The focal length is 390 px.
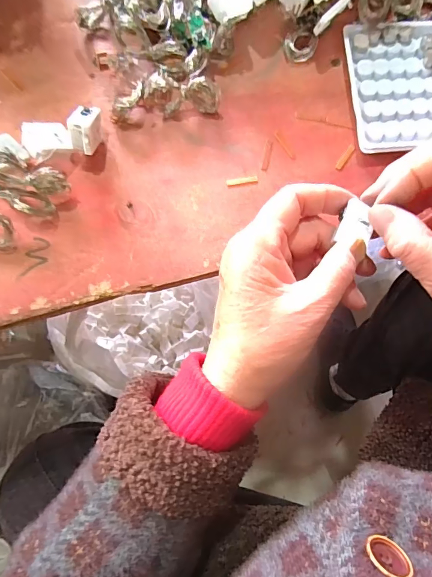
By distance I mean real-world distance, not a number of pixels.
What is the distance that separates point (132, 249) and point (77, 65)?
0.14 metres

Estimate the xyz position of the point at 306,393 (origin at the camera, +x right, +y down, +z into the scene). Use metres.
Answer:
(0.183, 0.214, 0.742)

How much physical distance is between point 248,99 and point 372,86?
0.287ft

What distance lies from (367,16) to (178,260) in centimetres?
21.5

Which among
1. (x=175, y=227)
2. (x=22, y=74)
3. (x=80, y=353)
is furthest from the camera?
(x=80, y=353)

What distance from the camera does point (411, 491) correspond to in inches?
7.39

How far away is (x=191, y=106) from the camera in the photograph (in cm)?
29.7

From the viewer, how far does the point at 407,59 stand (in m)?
0.30

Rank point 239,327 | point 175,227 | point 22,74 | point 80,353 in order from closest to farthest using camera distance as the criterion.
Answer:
point 239,327 → point 175,227 → point 22,74 → point 80,353

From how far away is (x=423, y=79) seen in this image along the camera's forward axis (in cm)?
29.0

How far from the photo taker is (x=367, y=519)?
0.554 feet

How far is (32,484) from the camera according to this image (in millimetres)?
304

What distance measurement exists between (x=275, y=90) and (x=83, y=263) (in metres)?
0.18

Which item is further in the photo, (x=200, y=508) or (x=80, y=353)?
(x=80, y=353)

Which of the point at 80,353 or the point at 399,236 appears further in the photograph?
the point at 80,353

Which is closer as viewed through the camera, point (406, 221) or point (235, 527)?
point (406, 221)

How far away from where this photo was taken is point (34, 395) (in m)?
0.68

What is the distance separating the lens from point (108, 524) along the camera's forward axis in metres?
0.20

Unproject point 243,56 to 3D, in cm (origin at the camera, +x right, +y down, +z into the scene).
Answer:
(2.3, -16.1, 31.0)

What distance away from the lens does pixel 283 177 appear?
0.28 metres

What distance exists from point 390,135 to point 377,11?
3.42 inches

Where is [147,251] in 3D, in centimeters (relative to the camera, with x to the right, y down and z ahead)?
(-4.4, -2.1, 27.1)

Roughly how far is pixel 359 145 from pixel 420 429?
23.7cm
